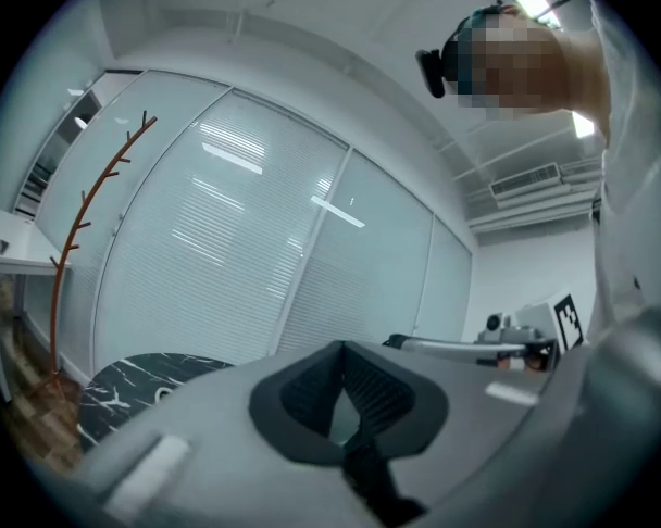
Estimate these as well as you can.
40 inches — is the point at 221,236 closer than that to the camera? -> Yes
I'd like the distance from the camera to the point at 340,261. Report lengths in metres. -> 1.068
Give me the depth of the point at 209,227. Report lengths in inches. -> 29.6
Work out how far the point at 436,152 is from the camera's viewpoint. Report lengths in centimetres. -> 183.1
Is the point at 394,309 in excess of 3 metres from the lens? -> No
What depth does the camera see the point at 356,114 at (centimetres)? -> 124.4
